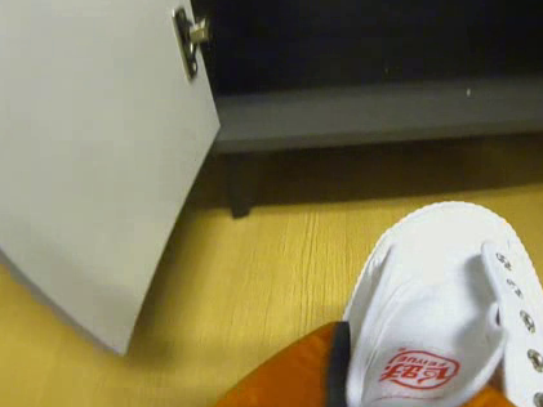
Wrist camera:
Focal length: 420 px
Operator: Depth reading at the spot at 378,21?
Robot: 19.5 inches, roughly.
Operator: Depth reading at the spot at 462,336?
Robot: 4.7 inches, roughly.
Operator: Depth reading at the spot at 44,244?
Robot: 6.4 inches, roughly.
